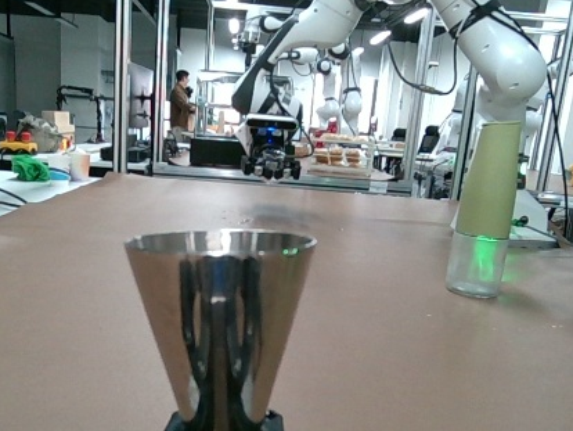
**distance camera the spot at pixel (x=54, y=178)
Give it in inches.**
~61.6 inches

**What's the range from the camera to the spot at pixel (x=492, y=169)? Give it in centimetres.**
~72.3 centimetres

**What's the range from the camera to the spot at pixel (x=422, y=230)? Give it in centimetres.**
~123.2 centimetres

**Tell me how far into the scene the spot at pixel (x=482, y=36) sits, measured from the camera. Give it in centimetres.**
~109.4 centimetres

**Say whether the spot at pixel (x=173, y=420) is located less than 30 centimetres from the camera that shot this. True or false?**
true

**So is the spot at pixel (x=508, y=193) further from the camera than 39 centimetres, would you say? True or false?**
true

